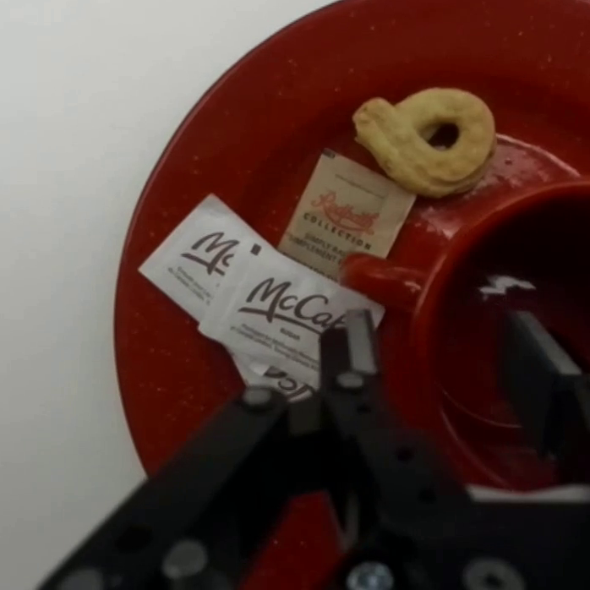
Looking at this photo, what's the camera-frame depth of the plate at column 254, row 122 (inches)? Measured from the camera, the plate at column 254, row 122 is 9.7 in away.
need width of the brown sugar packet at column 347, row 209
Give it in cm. The real width of the brown sugar packet at column 347, row 209 is roughly 4.1 cm.
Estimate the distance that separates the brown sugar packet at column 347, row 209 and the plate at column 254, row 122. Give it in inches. The distance separating the brown sugar packet at column 347, row 209 and the plate at column 254, row 122 is roughly 2.0 in.
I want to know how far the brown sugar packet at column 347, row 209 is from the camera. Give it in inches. In camera coordinates, the brown sugar packet at column 347, row 209 has a depth of 9.7 in.
